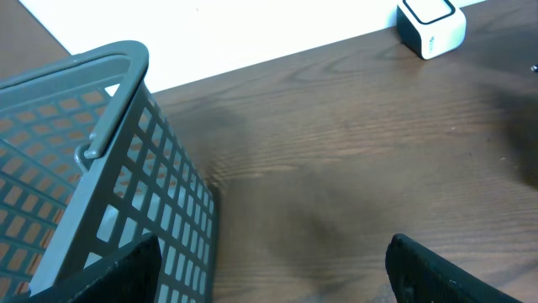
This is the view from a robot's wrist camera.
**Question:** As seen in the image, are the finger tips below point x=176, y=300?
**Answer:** No.

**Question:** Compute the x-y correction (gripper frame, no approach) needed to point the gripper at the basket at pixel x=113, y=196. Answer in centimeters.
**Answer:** Left: 11.6 cm, down: 4.6 cm.

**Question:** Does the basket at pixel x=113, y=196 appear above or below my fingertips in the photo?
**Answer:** Above.

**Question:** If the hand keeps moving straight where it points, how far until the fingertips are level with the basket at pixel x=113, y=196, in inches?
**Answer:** 3.7 in.

